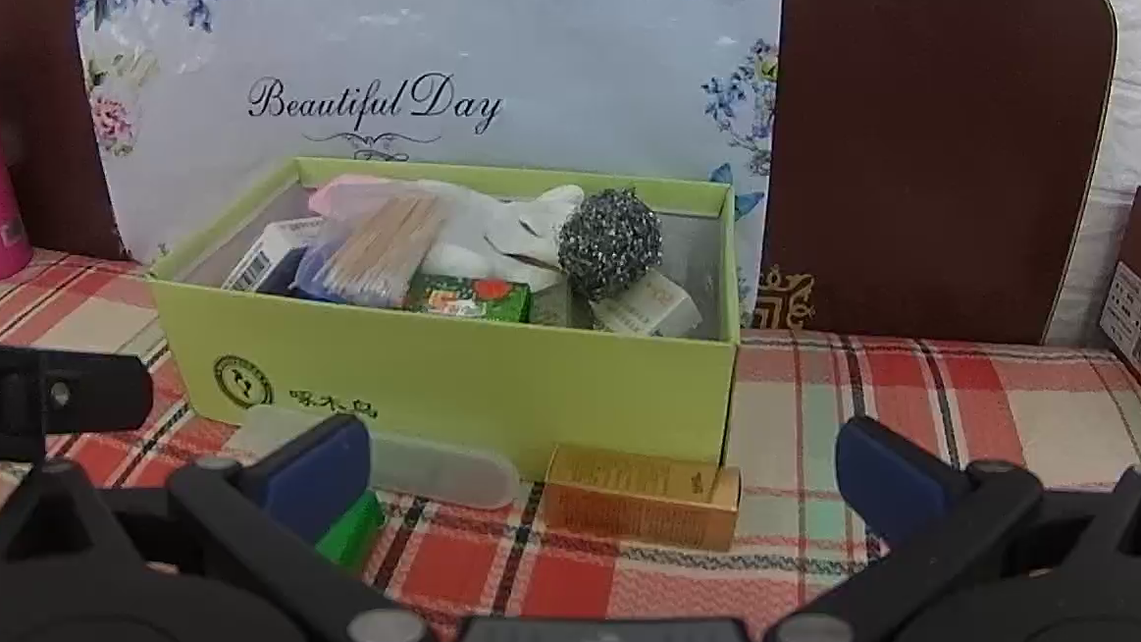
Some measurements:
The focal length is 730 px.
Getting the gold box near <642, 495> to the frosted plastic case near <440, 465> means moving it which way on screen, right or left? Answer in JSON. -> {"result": "left"}
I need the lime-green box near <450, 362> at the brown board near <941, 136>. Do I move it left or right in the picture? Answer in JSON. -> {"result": "right"}
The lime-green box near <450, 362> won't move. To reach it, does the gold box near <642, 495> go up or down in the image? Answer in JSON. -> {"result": "up"}
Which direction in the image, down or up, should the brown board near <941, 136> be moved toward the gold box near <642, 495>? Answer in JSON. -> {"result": "down"}
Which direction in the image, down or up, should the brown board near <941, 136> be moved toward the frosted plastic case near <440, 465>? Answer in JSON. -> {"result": "down"}
